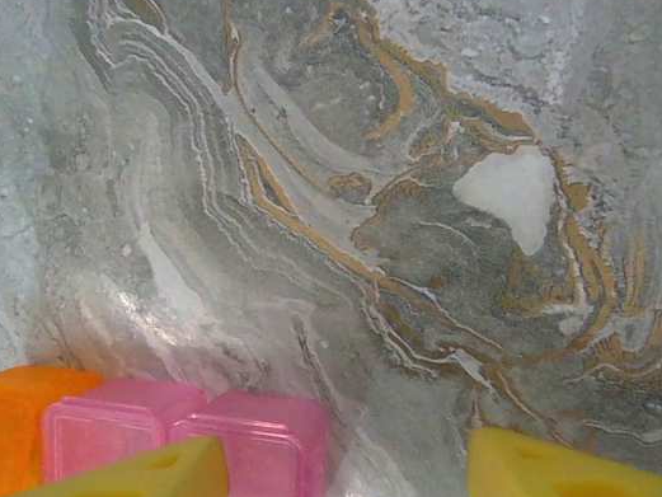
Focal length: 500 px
Does pixel (x=592, y=13) fall at a range of less than 18 cm from the camera?
yes
If you measured straight from pixel (x=592, y=13) to pixel (x=64, y=223) with a ruler, what would you get? Answer in cm. Round it.
About 13 cm apart.
Camera distance of pixel (x=97, y=436)? Answer in cm. Round it.
I'd estimate 10 cm.
